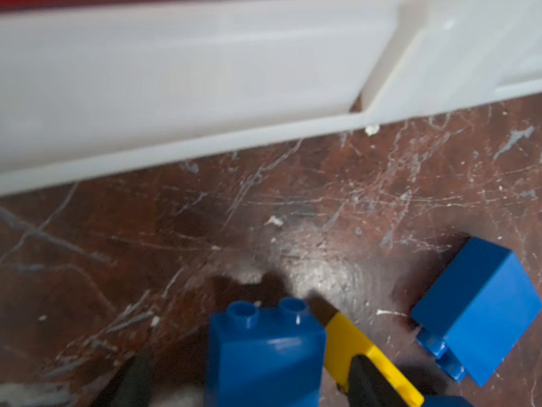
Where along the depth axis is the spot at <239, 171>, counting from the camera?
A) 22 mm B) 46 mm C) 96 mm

C)

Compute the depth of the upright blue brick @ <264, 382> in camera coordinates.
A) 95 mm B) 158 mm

A)

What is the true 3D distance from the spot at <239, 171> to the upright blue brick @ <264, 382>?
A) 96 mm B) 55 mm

B)

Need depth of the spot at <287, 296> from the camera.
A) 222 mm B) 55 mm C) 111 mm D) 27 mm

C)

